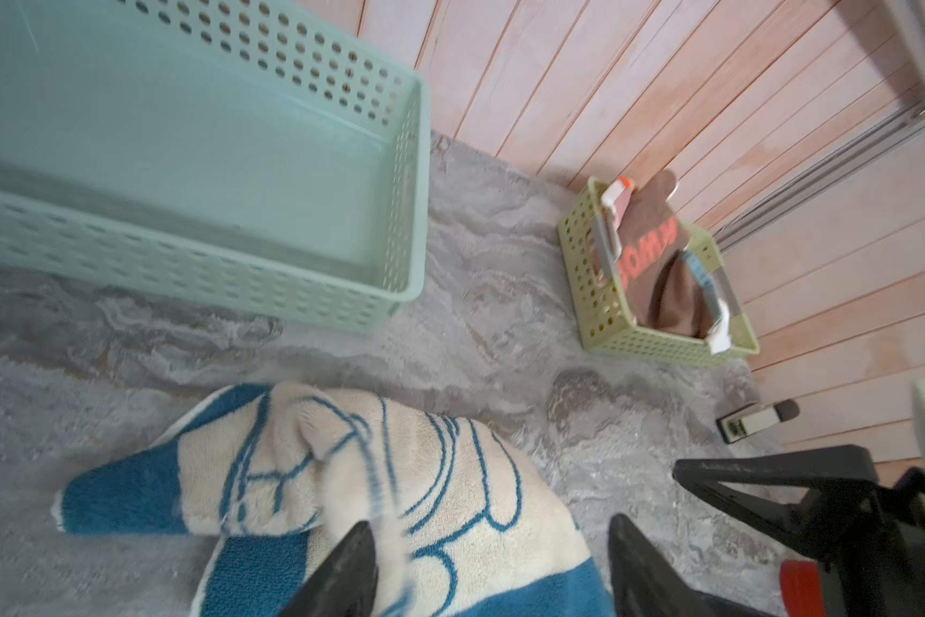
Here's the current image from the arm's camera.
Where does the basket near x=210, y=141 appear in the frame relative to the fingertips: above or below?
Above.
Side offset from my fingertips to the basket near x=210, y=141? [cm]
23.8 centimetres left.
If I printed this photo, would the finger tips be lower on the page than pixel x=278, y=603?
No.
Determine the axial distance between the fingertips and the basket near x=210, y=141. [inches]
About 11.3 inches.
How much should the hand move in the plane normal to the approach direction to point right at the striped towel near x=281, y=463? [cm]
11.9 centimetres left, 7.0 centimetres down.
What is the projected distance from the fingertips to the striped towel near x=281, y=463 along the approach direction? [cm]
About 9.4 centimetres.
